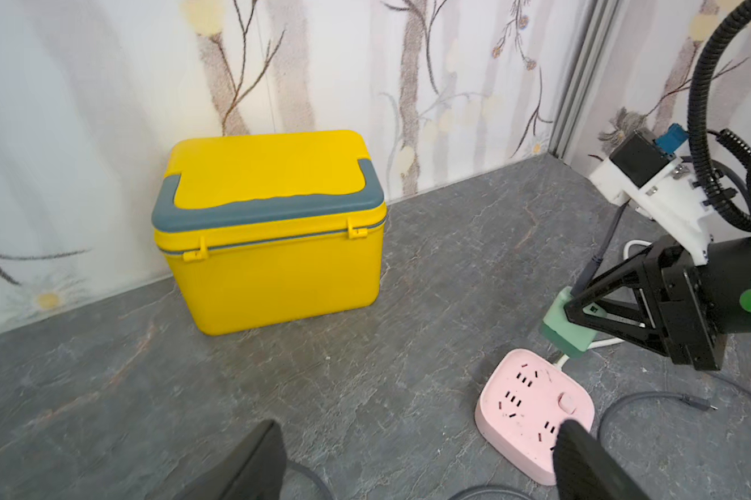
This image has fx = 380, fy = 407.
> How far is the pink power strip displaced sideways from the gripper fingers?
right by 4.3 inches
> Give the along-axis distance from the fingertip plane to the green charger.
about 7.4 inches
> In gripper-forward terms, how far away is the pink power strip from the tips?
about 7.5 inches
